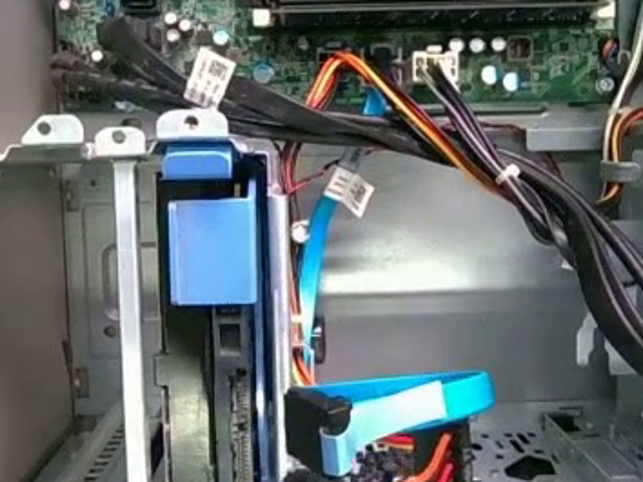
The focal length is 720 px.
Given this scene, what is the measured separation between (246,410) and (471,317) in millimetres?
181

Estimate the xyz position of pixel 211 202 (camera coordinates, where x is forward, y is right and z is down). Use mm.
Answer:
(177, -27, -9)

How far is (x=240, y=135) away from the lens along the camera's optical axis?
0.26 metres

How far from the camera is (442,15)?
0.976 feet

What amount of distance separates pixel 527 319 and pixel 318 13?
0.563 feet

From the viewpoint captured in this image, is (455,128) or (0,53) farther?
(455,128)

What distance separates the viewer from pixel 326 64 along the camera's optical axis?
281 millimetres

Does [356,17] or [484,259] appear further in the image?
[484,259]

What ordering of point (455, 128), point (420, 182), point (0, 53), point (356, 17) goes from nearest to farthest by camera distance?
point (0, 53), point (455, 128), point (356, 17), point (420, 182)

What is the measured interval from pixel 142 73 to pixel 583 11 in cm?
18.2

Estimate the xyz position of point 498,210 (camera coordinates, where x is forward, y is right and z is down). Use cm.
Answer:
(34.1, 8.3, -1.5)

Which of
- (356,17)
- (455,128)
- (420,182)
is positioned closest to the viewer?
(455,128)

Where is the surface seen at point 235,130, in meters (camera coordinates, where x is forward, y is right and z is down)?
(0.253, -0.031, -0.039)

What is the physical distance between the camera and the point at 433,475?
186 mm

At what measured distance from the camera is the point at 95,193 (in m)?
0.33

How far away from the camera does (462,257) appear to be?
34.2 cm

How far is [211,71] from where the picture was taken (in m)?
0.24

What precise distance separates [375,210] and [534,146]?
7.7 centimetres

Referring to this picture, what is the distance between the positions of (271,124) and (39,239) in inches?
4.36

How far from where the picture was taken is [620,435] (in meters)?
0.33

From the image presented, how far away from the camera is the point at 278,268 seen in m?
0.19

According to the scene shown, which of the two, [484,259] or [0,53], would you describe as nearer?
[0,53]
